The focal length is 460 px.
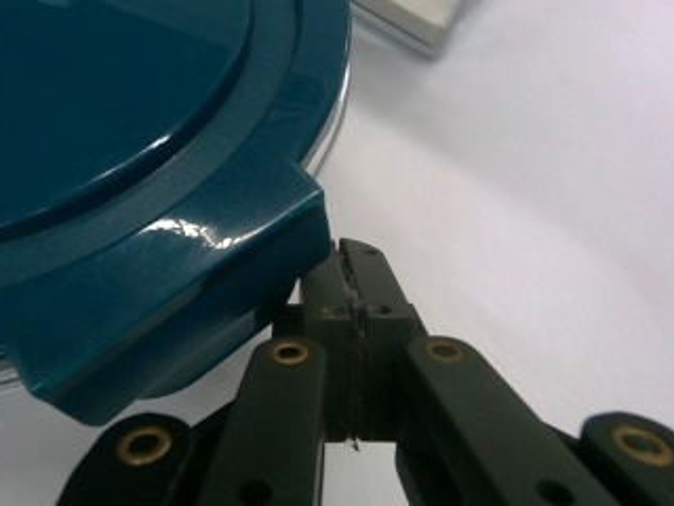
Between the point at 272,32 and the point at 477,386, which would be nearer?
the point at 477,386

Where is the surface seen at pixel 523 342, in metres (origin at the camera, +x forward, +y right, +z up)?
(0.164, 0.064, -0.031)

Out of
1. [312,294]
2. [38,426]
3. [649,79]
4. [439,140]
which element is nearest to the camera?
[312,294]

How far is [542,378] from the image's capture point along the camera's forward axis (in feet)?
0.526

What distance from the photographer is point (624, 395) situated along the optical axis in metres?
0.164

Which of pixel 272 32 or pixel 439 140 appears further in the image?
pixel 439 140

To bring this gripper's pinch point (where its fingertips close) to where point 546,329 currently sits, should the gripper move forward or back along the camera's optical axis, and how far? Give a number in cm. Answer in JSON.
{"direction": "forward", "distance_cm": 5.4}

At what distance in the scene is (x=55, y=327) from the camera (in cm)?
6.0

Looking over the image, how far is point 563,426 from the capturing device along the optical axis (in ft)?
0.509

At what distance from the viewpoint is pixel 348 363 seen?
7.9 centimetres

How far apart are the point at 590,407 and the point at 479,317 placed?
46 millimetres

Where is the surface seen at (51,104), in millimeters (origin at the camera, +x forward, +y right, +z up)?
(72, -47, 25)

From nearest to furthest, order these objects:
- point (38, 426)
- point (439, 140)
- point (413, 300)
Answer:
point (38, 426)
point (413, 300)
point (439, 140)

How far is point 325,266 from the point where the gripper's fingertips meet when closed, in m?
0.012

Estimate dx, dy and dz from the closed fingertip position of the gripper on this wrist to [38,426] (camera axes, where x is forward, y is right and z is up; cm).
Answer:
(1.2, -8.5, -4.4)

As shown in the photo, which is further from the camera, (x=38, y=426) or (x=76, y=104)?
(x=38, y=426)

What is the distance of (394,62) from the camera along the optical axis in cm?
20.1

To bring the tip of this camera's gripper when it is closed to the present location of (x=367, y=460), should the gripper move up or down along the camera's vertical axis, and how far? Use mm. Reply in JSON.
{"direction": "down", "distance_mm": 57}

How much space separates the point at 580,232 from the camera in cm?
18.5

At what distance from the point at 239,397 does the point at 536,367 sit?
13.0 centimetres

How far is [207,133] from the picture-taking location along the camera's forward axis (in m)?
0.078

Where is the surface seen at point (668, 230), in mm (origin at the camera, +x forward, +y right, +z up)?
(193, 131, 9)

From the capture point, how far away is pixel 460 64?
0.207 meters

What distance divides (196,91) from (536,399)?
0.466 ft

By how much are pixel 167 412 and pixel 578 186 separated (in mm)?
175

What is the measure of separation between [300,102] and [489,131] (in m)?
0.133

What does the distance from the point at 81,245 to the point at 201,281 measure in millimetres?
19
